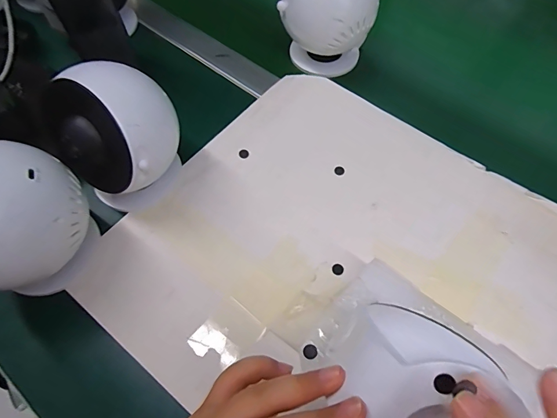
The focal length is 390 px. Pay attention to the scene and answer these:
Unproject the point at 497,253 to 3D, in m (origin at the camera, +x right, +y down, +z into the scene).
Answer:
(0.203, 0.042, 0.349)

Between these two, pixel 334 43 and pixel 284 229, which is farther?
pixel 334 43

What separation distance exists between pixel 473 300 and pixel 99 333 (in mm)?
316

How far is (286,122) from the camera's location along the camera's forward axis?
42.9 cm

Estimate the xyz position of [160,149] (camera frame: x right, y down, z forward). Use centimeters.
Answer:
(-9.7, -4.9, 32.4)

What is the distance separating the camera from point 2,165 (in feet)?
0.869

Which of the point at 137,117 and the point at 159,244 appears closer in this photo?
the point at 137,117

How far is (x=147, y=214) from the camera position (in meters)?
0.381

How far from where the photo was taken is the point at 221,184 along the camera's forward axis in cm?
39.6

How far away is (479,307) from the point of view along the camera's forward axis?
12.75 inches

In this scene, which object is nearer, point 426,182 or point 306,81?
point 426,182

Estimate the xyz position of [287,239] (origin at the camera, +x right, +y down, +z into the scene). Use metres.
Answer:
(0.009, 0.029, 0.362)

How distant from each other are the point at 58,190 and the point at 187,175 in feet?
0.442

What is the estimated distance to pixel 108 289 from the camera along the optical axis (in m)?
0.339

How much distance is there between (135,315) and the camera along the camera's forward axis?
12.86 inches

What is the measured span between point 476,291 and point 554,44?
0.935 m

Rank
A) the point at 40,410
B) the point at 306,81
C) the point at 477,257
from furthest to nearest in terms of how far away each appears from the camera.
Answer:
the point at 306,81, the point at 477,257, the point at 40,410

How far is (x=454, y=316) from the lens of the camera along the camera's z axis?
0.932 ft

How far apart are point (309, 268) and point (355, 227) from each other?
2.39 inches

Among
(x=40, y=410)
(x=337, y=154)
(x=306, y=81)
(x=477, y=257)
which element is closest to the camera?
(x=40, y=410)

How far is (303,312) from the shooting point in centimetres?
31.9

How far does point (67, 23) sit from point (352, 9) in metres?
0.285

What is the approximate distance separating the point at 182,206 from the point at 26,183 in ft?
0.466
